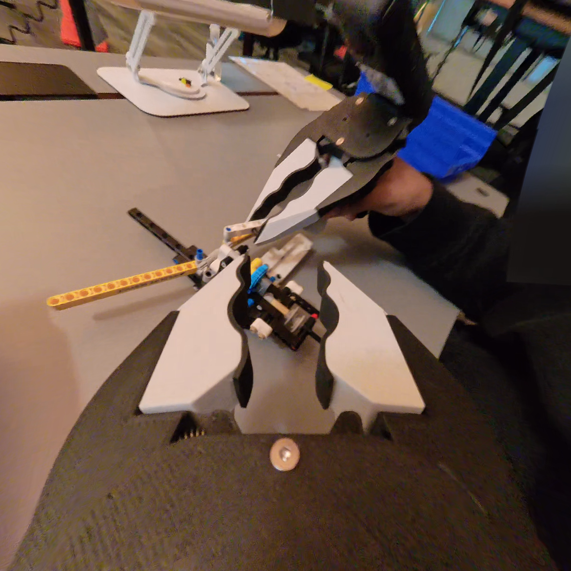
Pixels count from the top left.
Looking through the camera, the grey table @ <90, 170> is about 28.7 centimetres away.
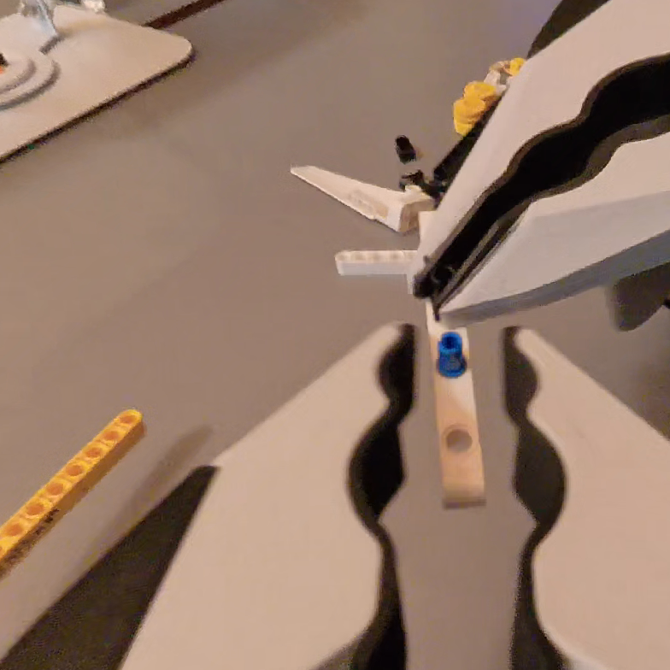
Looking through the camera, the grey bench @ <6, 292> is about 35.1 centimetres away.
